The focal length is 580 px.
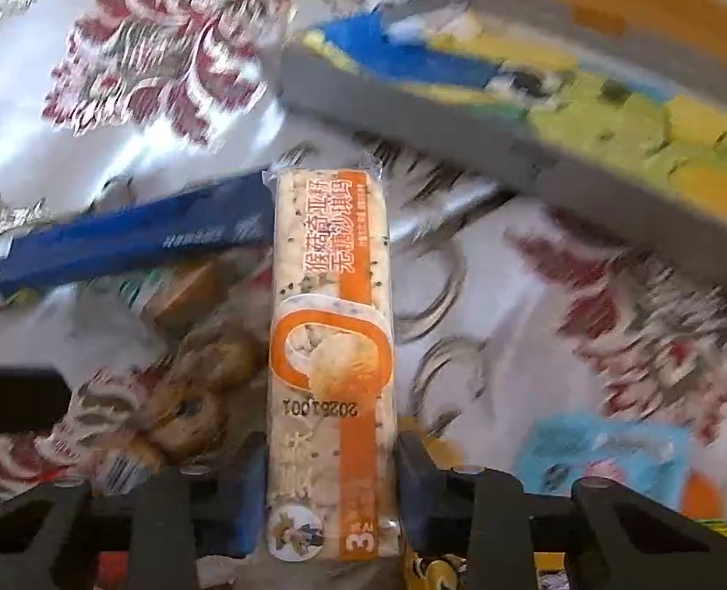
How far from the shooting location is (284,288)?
153 millimetres

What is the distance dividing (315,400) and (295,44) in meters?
0.262

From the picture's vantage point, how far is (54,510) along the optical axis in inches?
2.89

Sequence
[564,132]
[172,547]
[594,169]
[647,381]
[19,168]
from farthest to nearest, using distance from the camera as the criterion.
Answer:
1. [564,132]
2. [19,168]
3. [594,169]
4. [647,381]
5. [172,547]

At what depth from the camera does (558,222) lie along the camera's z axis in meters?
0.274

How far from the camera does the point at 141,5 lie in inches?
13.75

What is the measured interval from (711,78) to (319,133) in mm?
340

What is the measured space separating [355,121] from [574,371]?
0.187 metres

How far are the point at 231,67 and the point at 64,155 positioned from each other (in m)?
0.121

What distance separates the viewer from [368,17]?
0.392 metres

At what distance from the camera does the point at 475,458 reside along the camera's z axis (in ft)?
0.698

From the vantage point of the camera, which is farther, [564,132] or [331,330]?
[564,132]

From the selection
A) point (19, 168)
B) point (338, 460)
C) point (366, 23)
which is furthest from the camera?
point (366, 23)

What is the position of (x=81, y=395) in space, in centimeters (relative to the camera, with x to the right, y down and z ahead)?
(-11.6, 4.1, 21.9)

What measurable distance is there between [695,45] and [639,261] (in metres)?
0.285

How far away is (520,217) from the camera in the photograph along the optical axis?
0.908 ft

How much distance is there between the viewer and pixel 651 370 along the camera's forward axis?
0.728ft

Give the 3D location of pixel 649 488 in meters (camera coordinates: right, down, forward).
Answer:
(0.102, 0.067, 0.180)

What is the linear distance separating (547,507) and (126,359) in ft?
0.652

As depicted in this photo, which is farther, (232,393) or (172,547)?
(232,393)

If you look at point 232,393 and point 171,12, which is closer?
point 232,393

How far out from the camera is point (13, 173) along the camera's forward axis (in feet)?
0.906

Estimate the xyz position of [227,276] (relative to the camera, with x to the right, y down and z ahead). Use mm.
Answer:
(-58, -8, 245)
